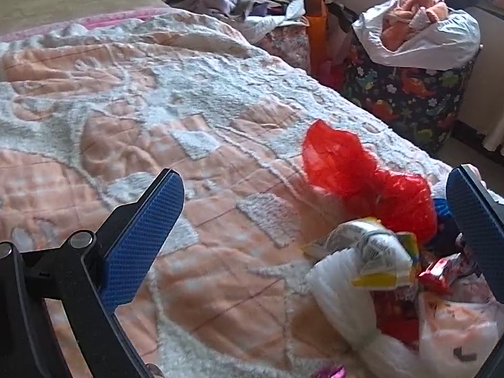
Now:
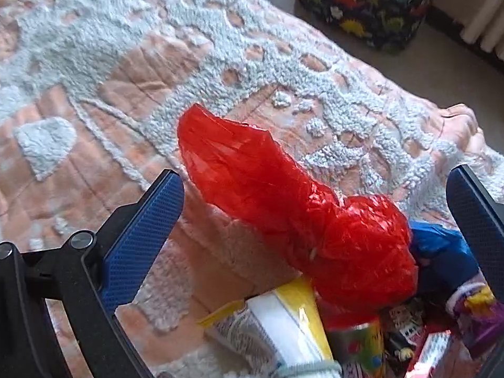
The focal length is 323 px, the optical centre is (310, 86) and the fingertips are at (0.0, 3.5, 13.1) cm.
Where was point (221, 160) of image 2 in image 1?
[329, 152]
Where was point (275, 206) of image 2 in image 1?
[357, 175]
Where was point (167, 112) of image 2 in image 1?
[283, 139]
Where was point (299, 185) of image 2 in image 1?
[371, 162]
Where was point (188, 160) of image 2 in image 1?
[305, 156]
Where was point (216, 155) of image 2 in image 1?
[326, 149]
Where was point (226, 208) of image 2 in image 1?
[323, 185]
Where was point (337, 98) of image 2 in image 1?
[385, 146]
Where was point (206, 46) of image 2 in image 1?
[303, 110]
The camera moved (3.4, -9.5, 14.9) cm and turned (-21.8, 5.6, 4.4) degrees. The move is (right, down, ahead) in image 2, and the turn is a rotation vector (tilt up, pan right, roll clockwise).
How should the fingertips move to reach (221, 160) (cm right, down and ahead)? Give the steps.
Same point in image 1: (329, 152)
Lens distortion: small
Corrected for the turn = (329, 152) rotated by (21.8, -5.6, -4.4) degrees = (297, 27)
Disparity in y = 27 − 160 = -133 px
Pixels from centre = 27 − 86 = -59 px
Depth = (focal length × move down − pixels from centre × move ahead) / disparity = (323 × (-9.5) − (-59) × 14.9) / (-133) = (-3068.5 − (-879.1)) / (-133) = -2189.4 / (-133) = 16.5 cm
Right of the camera ≈ -4.8 cm
Down from the camera ≈ 4.0 cm
From the fingertips = (right, down, depth) − fingertips = (-4.8, 4.0, 16.5) − (0.0, 3.5, 13.1) = (-4.8, 0.5, 3.4) cm
Between the fingers? no
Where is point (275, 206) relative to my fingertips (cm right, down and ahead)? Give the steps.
Same point in image 1: (357, 175)
Lens distortion: small
Corrected for the turn = (357, 175) rotated by (21.8, -5.6, -4.4) degrees = (326, 47)
Disparity in y = 47 − 206 = -159 px
Pixels from centre = 47 − 86 = -39 px
Depth = (focal length × move down − pixels from centre × move ahead) / disparity = (323 × (-9.5) − (-39) × 14.9) / (-159) = (-3068.5 − (-581.1)) / (-159) = -2487.4 / (-159) = 15.6 cm
Right of the camera ≈ -1.8 cm
Down from the camera ≈ 6.1 cm
From the fingertips = (right, down, depth) − fingertips = (-1.8, 6.1, 15.6) − (0.0, 3.5, 13.1) = (-1.8, 2.6, 2.5) cm
Between the fingers? no
